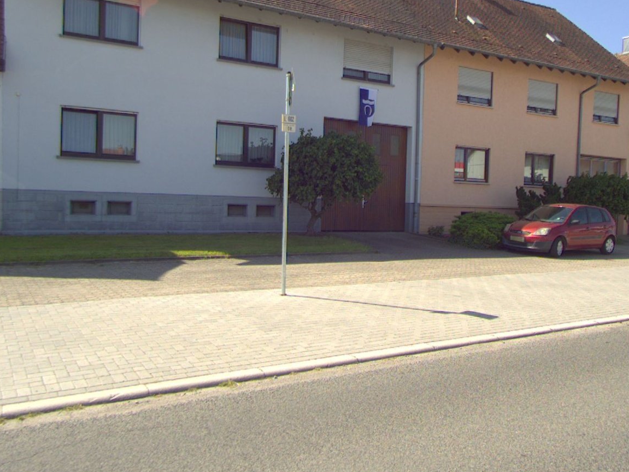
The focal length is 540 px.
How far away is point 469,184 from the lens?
20.5 metres

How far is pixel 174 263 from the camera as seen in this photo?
10.3m

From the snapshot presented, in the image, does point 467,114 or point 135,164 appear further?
point 467,114

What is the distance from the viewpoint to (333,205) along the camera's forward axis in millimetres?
18279

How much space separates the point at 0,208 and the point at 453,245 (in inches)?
478

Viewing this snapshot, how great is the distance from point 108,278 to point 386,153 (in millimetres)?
12547

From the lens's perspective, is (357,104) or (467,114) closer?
(357,104)

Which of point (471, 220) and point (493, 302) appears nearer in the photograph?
point (493, 302)

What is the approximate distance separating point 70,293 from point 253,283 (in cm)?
263

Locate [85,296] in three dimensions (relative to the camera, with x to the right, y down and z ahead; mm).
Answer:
(-3026, 767, 7133)

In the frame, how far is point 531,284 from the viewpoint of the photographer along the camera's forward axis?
9.84 metres

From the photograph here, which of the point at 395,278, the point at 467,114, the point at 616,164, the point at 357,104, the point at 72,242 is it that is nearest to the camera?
the point at 395,278

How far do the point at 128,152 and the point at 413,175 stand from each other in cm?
971

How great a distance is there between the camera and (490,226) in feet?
53.8

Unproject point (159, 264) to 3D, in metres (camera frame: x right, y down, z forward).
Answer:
(-2.97, 0.51, 10.34)

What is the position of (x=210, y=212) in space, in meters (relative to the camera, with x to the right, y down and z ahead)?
(-3.10, -0.68, 15.98)

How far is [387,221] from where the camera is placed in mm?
19372

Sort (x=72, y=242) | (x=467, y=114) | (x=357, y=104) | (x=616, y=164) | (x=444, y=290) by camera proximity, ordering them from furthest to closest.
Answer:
1. (x=616, y=164)
2. (x=467, y=114)
3. (x=357, y=104)
4. (x=72, y=242)
5. (x=444, y=290)

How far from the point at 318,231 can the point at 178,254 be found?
6.01 m

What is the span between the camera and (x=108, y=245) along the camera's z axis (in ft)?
37.9

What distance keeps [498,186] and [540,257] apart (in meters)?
7.81

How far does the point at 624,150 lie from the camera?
975 inches

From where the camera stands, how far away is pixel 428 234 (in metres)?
17.7
